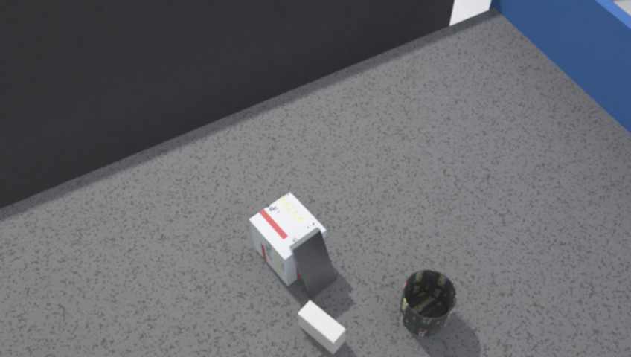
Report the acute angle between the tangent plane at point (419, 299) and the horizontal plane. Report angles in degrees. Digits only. 0
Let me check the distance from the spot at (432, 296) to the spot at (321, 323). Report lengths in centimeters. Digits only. 15.6
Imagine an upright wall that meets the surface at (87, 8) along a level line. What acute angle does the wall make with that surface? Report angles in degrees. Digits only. 0
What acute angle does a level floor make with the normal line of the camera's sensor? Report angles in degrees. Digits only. 55
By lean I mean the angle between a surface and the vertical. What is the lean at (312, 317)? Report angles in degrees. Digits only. 90
